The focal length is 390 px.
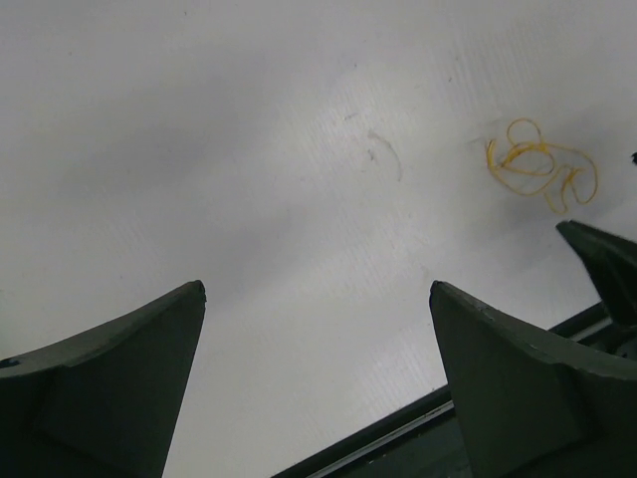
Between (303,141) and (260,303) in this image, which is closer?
(303,141)

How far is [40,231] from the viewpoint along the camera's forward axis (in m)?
0.289

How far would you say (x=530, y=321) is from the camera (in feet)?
1.248

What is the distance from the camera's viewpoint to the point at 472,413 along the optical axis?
11.0 cm

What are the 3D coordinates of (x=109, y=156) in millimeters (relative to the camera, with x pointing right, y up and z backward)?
(-155, 65, -284)

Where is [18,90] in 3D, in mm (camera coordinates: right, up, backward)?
(-207, 106, -264)

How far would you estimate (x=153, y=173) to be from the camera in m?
0.291

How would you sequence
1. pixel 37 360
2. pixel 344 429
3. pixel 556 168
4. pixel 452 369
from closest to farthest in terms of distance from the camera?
1. pixel 37 360
2. pixel 452 369
3. pixel 556 168
4. pixel 344 429

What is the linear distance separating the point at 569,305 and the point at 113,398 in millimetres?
418

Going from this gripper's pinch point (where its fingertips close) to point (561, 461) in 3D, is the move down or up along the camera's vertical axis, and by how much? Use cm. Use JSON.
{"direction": "down", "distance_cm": 2.2}

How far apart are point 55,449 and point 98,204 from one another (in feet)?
0.861

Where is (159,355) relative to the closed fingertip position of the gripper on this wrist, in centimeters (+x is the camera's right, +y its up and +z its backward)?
(-4.3, -1.3, 4.3)

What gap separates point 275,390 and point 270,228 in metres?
0.151

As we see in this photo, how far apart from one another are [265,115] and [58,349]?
0.794ft

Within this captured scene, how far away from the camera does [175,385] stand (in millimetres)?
119

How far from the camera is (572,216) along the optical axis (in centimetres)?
35.8

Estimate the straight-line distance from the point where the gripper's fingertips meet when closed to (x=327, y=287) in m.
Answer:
0.189

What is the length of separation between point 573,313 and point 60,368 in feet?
1.438

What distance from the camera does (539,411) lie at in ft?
0.248

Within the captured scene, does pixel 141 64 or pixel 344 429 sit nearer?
pixel 141 64

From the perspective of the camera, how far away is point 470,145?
1.066ft

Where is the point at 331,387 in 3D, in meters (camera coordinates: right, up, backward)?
(0.010, -0.133, -0.364)

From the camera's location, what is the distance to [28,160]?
276mm

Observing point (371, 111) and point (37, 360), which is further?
point (371, 111)

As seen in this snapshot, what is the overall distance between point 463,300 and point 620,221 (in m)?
0.347

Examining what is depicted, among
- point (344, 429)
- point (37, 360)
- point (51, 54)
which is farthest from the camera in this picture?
point (344, 429)

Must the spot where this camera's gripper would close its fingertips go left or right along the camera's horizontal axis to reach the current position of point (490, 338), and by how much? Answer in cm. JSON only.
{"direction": "right", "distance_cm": 4.4}
